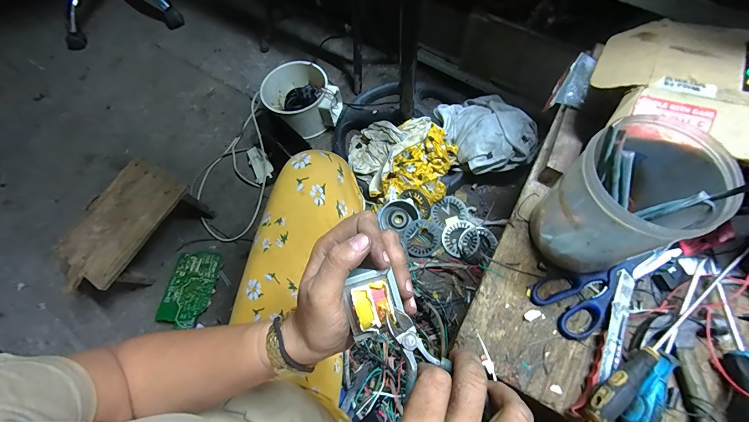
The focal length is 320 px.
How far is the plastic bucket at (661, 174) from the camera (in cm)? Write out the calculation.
Edges: (530, 236), (738, 163)
Real size ≈ 27.4 cm
Size in pixels = √((738 − 530)² + (236 − 163)²) = 220 px
Distance = focal length × real size ÷ size in pixels = 320 × 27.4 ÷ 220 = 39.9 cm
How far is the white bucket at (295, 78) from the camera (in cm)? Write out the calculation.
Edges: (269, 72), (334, 126)
Real size ≈ 25.3 cm
Size in pixels = √((334 − 269)² + (126 − 72)²) = 85 px
Distance = focal length × real size ÷ size in pixels = 320 × 25.3 ÷ 85 = 95.2 cm
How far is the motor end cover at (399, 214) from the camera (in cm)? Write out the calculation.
Edges: (380, 228), (412, 199)
Real size ≈ 10.9 cm
Size in pixels = √((412 − 380)² + (228 − 199)²) = 43 px
Distance = focal length × real size ÷ size in pixels = 320 × 10.9 ÷ 43 = 81.1 cm
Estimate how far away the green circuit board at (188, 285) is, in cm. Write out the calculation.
Edges: (206, 251), (175, 328)
Real size ≈ 21.0 cm
Size in pixels = √((206 − 175)² + (328 − 251)²) = 83 px
Distance = focal length × real size ÷ size in pixels = 320 × 21.0 ÷ 83 = 81.0 cm
